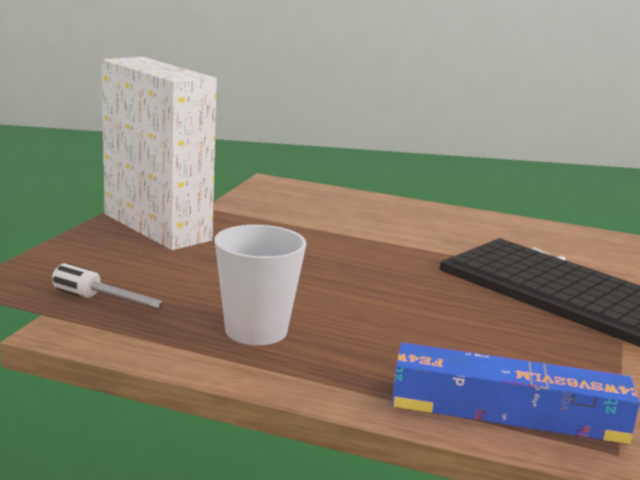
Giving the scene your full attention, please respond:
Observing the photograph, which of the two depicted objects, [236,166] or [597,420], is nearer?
[597,420]

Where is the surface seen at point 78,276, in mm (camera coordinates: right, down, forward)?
(-246, 37, 853)

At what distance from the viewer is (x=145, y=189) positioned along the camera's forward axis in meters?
1.016

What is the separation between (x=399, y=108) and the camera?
4234mm

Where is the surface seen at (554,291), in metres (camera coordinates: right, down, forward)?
(0.258, 0.057, 0.923)

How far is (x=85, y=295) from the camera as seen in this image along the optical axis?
854 mm

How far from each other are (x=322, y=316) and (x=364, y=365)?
0.343 ft

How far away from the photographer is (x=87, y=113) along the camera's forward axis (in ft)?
13.915

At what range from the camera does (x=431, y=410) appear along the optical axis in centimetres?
70.3

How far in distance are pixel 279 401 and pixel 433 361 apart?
134 millimetres

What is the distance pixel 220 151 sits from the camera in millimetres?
4071

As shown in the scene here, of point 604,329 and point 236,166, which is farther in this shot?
point 236,166

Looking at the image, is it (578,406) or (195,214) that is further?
(195,214)

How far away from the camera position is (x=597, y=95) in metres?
4.211

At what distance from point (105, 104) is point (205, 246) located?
0.220m

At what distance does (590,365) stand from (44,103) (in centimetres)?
388.1

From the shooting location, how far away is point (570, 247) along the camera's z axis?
3.648ft

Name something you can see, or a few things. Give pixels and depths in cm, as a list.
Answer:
- cup (258, 280): 76.0 cm
- box (516, 392): 68.3 cm
